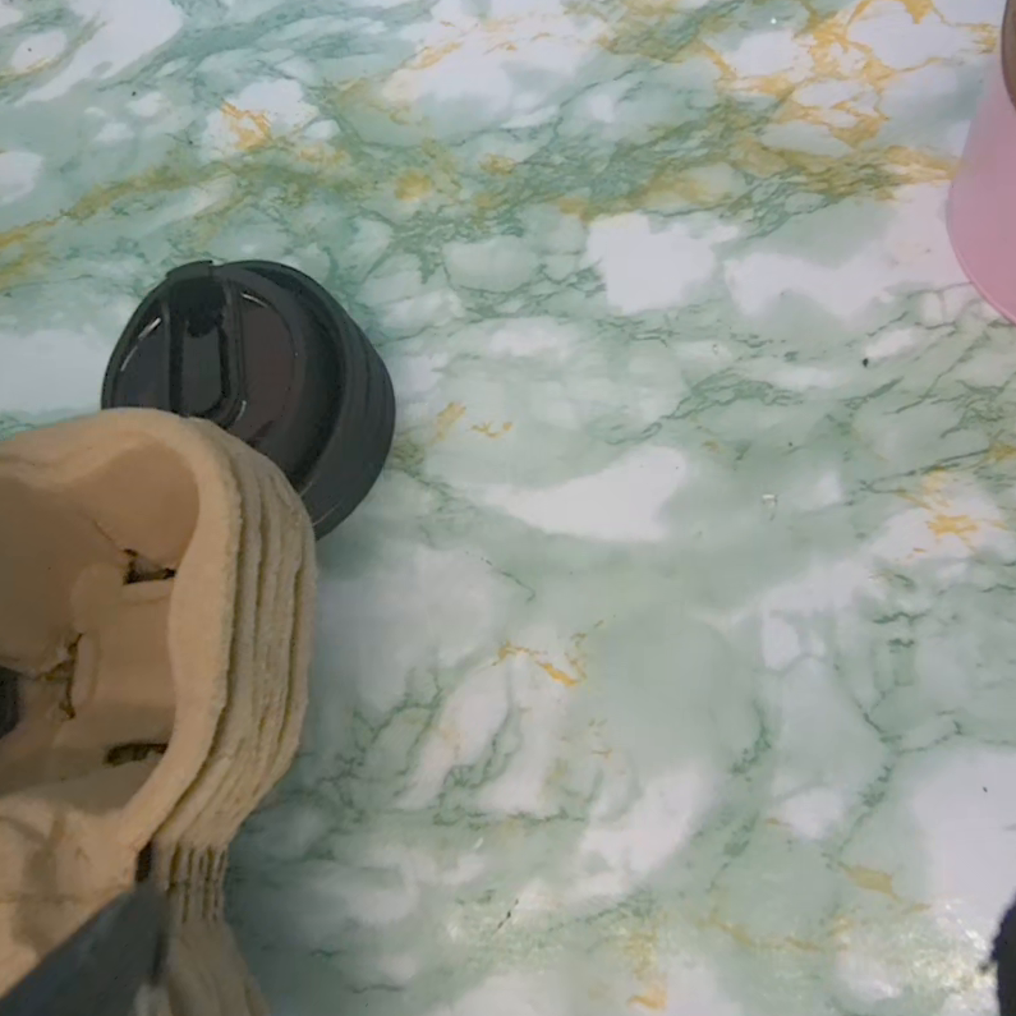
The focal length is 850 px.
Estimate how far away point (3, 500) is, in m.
0.226
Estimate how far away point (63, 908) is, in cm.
17.6
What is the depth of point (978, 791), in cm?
22.5
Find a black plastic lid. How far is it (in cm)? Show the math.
Pixel: (246, 352)
Opposite edges: (142, 301), (387, 451)
Span in the image = sqrt((387 - 142)**2 + (451 - 301)**2) = 287 px
Physical span ~ 8.9 cm
Depth = focal length * physical span / span in the image = 850 * 8.9 / 287 = 26.4 cm
